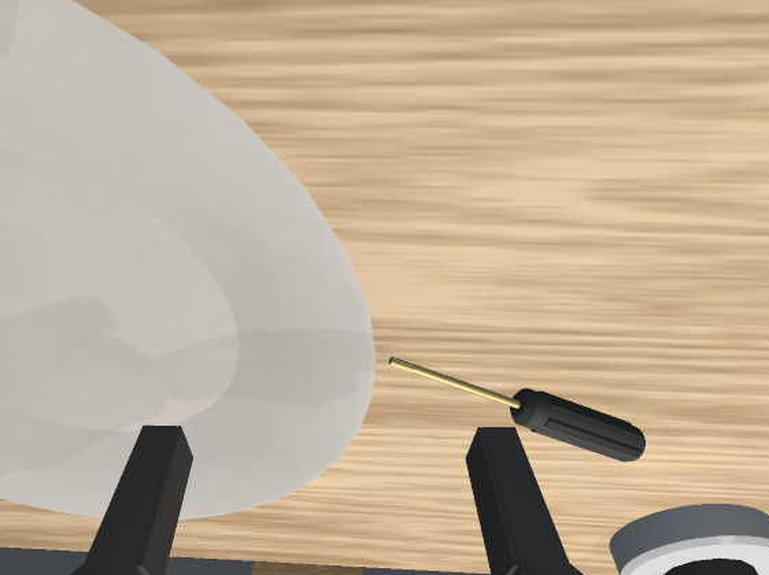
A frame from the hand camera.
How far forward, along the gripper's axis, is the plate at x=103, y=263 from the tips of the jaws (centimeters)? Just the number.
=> 7.1
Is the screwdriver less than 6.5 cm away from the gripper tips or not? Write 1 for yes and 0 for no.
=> 0
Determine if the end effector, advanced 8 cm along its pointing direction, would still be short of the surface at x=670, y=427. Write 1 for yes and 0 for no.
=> 0
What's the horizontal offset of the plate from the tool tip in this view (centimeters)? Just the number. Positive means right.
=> -8.3
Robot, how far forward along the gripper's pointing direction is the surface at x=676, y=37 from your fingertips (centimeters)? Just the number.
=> 6.9
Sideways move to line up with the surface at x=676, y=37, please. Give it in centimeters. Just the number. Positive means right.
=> +8.9
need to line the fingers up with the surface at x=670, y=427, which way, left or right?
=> right
